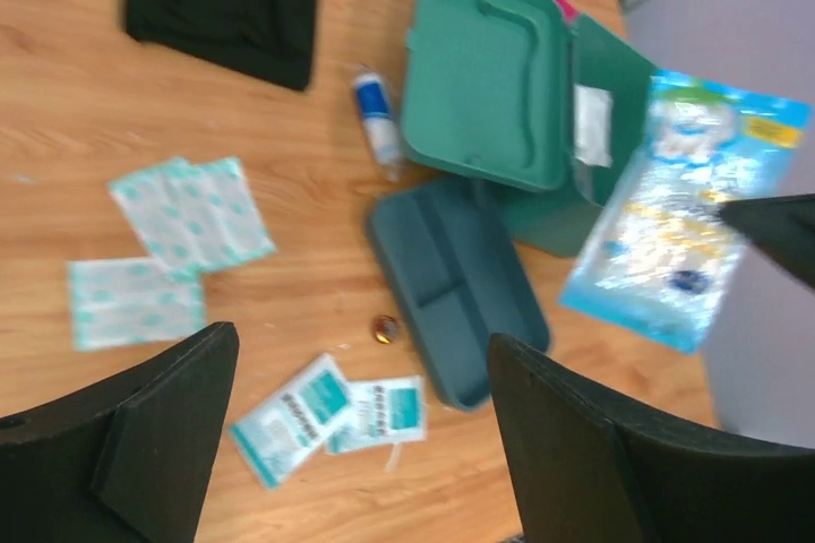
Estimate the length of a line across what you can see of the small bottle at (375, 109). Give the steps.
Real size: about 11.7 cm
Edges: (362, 67), (397, 179)
Apparent size = sqrt((397 - 362)^2 + (179 - 67)^2) = 117 px
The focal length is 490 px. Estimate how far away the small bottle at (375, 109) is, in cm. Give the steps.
Distance = focal length * real size / apparent size = 490 * 11.7 / 117 = 49.0 cm
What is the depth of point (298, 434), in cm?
39.2
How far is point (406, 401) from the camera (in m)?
0.449
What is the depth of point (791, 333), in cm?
67.5
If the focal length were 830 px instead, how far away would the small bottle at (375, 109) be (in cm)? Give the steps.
Distance = focal length * real size / apparent size = 830 * 11.7 / 117 = 83.0 cm
